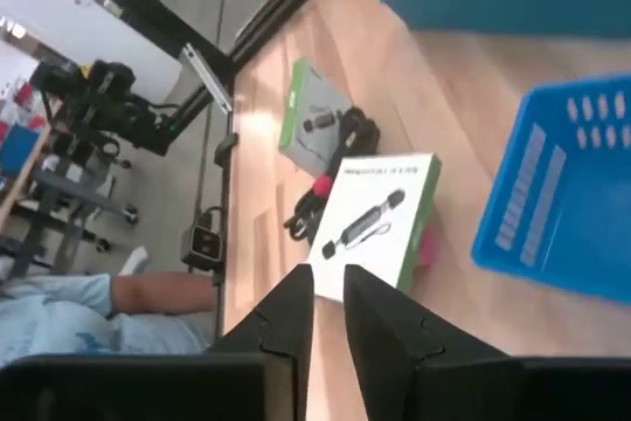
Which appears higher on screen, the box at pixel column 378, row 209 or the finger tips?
the box at pixel column 378, row 209
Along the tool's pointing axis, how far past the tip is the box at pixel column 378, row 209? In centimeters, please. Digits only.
16.5
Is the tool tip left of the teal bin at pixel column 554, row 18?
yes
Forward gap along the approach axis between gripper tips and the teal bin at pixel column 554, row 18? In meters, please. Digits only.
0.205
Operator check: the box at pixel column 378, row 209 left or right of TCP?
right
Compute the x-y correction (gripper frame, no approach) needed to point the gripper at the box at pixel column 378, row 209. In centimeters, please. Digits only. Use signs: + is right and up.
[5.2, -3.9]
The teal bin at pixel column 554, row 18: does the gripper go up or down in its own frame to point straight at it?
up
